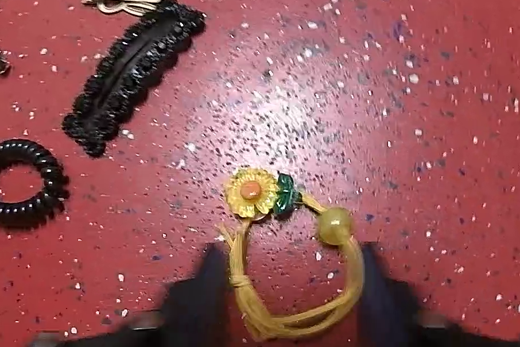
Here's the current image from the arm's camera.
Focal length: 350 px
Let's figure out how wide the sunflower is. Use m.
0.020 m
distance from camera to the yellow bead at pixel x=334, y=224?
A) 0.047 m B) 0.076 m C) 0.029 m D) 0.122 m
D
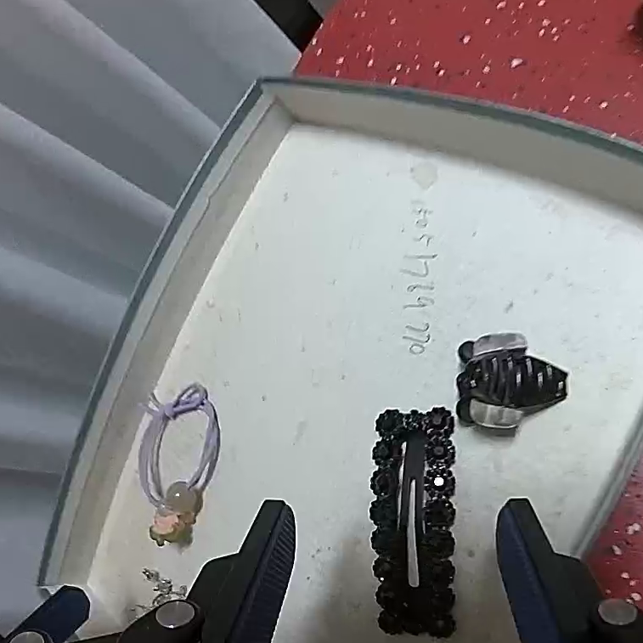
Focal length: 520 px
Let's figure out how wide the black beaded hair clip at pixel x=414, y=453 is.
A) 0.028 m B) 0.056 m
A
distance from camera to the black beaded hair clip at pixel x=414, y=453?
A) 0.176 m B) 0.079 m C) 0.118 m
A
